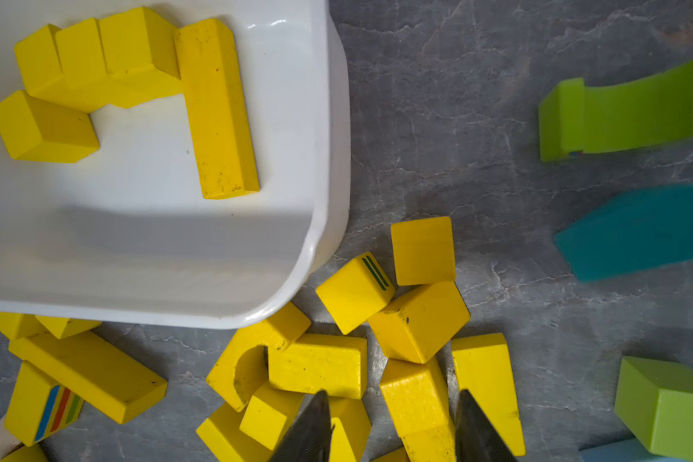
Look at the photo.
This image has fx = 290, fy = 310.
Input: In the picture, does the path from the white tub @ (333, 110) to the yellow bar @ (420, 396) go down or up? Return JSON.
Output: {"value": "down"}
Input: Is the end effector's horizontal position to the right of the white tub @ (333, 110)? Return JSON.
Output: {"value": true}
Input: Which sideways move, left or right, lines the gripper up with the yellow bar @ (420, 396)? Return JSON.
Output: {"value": "right"}
